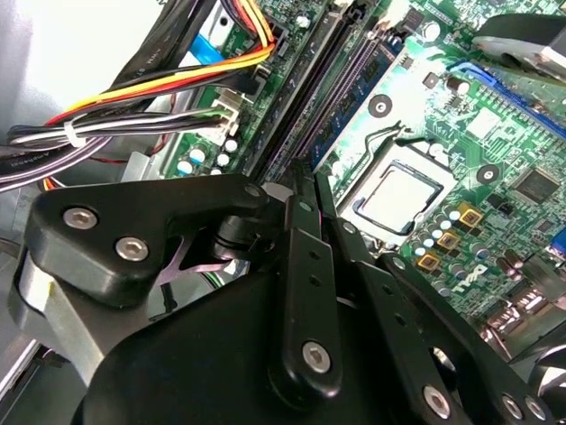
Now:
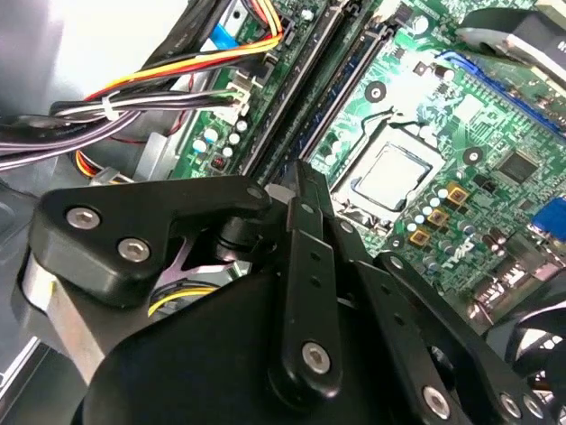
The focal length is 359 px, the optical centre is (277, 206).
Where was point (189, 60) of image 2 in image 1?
[166, 77]
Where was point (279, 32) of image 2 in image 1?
[271, 43]
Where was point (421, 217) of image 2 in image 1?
[430, 241]
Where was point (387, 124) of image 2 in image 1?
[393, 140]
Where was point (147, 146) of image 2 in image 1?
[128, 166]
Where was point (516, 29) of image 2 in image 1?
[553, 41]
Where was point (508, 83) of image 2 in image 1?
[533, 98]
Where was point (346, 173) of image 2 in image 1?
[348, 194]
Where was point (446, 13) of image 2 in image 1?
[460, 19]
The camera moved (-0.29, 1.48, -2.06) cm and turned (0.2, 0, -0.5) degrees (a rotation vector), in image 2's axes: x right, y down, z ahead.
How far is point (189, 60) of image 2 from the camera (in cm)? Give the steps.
In image 1: (166, 77)
Lens distortion: small
Without the rotation = (166, 77) rotated by (-0.2, 0, 0.5) degrees = (167, 77)
Shift in x = 167 - 189 = -22 px
Pixels from centre = 167 - 277 = -110 px
Depth = (focal length * move right - pixels from centre * move ahead) / shift = (359 * (-0.29) - (-110) * (-2.06)) / (-22) = (-104.11 - 226.6) / (-22) = -330.71 / (-22) = 15.0 cm
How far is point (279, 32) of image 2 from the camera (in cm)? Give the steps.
In image 1: (271, 43)
Lens distortion: small
Without the rotation = (271, 43) rotated by (-0.2, 0, 0.5) degrees = (272, 44)
Shift in y = 44 - 32 = 12 px
Pixels from centre = 44 - 206 = -162 px
Depth = (focal length * move down - pixels from centre * move ahead) / shift = (359 * 1.48 - (-162) * (-2.06)) / 12 = (531.32 - 333.72) / 12 = 197.6 / 12 = 16.5 cm
